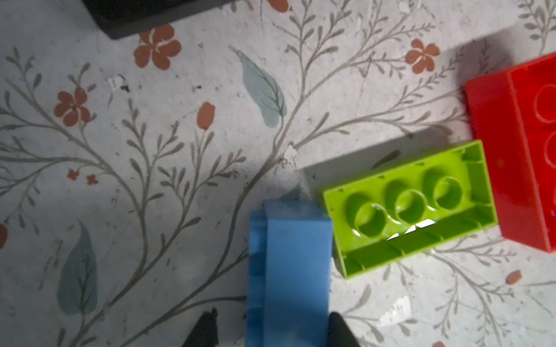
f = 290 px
The depth of pixel (370, 216) is 11 cm.
In camera coordinates, pixel (71, 234) has a depth of 10 cm.
In camera coordinates, pixel (110, 337) has a depth of 11 cm.
The camera sees pixel (256, 62) at a depth of 11 cm.
Pixel (342, 124) is at a depth of 12 cm.
Looking through the camera, pixel (316, 121) is about 12 cm away.
The 3D distance between pixel (217, 259) and pixel (71, 234) comes to 5 cm.
